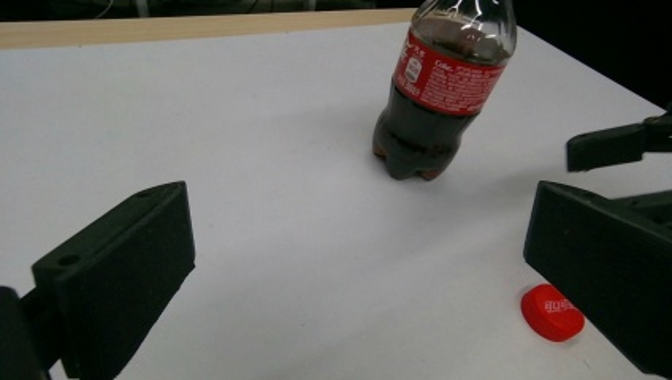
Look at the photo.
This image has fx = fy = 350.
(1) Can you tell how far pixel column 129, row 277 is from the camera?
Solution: approx. 6.6 centimetres
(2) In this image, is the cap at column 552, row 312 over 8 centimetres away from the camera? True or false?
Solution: true
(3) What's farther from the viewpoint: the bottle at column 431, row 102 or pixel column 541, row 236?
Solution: the bottle at column 431, row 102
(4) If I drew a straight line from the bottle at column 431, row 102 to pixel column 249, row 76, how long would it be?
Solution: approx. 17.7 centimetres
